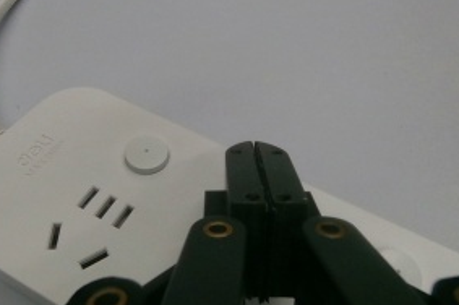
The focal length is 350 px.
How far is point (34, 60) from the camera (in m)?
0.182
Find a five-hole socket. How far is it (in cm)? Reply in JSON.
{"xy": [88, 227], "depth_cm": 10.1}
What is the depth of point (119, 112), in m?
0.127
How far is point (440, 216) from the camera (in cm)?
15.0
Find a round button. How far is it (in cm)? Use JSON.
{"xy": [146, 156], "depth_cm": 11.5}
